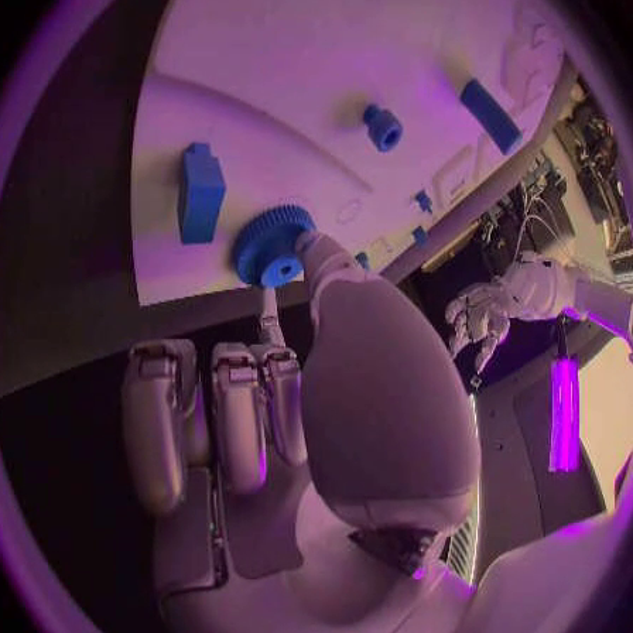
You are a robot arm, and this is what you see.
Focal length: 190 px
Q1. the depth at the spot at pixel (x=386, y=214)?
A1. 7.3 in.

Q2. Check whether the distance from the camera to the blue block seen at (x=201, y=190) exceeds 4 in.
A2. No.

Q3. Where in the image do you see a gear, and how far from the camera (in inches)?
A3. (x=273, y=243), 4.4 in

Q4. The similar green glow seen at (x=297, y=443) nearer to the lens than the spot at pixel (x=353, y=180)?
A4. Not found.

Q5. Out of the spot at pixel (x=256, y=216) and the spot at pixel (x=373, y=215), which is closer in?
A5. The spot at pixel (x=256, y=216).

